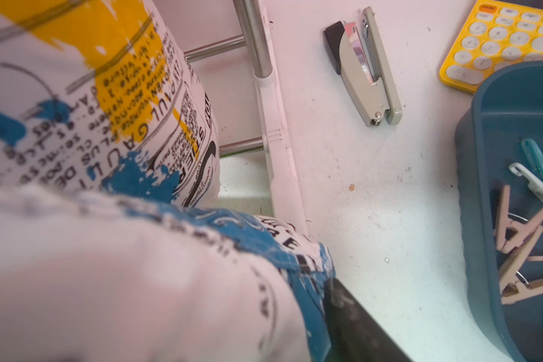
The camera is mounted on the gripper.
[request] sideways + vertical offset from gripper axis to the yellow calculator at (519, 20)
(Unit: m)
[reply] 0.321 right, 0.085 up
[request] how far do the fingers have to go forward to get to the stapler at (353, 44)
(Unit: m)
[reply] 0.287
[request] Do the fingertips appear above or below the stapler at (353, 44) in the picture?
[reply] below
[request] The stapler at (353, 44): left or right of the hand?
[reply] right
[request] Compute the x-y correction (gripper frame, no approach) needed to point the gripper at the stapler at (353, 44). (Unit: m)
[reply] 0.146 right, 0.060 up
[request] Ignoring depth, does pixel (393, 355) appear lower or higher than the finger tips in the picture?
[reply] lower
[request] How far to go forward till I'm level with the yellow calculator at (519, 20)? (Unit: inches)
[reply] 10.2
